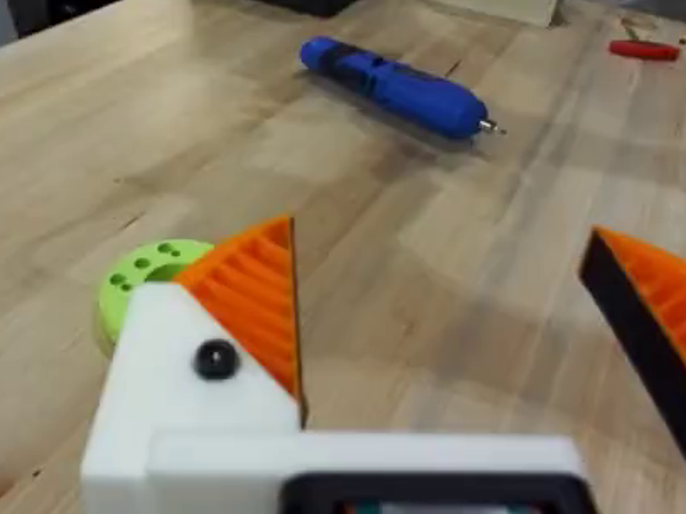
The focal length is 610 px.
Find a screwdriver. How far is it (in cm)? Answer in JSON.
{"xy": [420, 95], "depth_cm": 55.0}
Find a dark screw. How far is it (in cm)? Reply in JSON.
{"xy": [218, 361], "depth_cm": 13.6}
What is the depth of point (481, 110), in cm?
53.7
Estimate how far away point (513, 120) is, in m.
0.595
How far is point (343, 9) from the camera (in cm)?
79.9
